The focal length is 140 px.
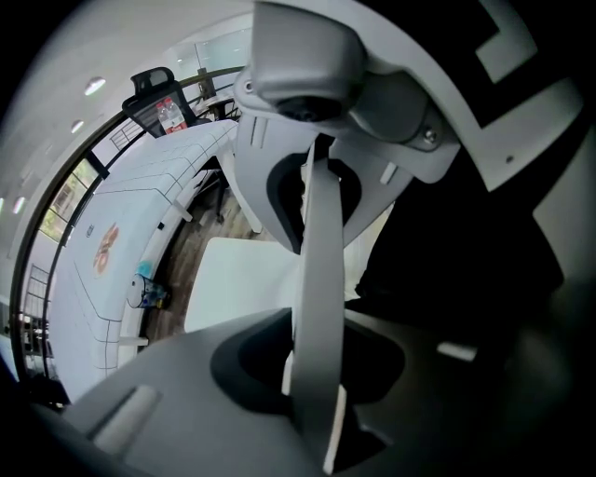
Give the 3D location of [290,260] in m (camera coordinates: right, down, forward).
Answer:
(-0.037, 0.075, 0.474)

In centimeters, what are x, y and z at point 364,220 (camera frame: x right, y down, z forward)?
(5.0, -1.4, 10.4)

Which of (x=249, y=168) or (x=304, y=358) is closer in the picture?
(x=304, y=358)

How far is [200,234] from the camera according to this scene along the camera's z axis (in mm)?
1016

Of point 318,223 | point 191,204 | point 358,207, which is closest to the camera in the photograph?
point 318,223

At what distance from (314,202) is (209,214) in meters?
1.310

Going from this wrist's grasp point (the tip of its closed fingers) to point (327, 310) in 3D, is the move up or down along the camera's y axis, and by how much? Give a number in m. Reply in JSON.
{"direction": "up", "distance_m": 0.023}

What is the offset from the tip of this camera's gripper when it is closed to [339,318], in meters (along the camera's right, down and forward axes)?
(0.008, -0.021, -0.058)

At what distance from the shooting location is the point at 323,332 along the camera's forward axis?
0.167 feet

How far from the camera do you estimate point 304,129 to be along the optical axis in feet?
0.214

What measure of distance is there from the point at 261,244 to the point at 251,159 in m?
0.435

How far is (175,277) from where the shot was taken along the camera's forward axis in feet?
2.835

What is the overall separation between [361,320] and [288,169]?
0.328 feet

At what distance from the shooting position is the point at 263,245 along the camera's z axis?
1.621 feet

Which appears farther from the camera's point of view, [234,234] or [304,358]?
[234,234]

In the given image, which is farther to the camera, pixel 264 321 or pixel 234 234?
pixel 234 234

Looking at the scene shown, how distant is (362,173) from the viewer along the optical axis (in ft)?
0.269

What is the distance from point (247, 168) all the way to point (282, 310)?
10.0 centimetres

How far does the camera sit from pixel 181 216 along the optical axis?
1024 mm

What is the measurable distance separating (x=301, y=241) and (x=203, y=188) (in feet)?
4.570

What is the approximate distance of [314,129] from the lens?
0.209 ft

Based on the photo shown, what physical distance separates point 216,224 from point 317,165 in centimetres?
120.1

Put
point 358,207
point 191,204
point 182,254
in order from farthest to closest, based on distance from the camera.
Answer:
point 191,204
point 182,254
point 358,207

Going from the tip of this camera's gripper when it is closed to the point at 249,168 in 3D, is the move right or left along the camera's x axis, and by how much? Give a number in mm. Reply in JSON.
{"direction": "left", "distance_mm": 43}

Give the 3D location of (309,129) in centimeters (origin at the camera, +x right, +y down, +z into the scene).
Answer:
(0.5, -5.8, 6.3)

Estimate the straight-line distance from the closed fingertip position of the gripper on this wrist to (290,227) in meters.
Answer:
0.065

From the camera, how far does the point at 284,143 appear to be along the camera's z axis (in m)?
0.072
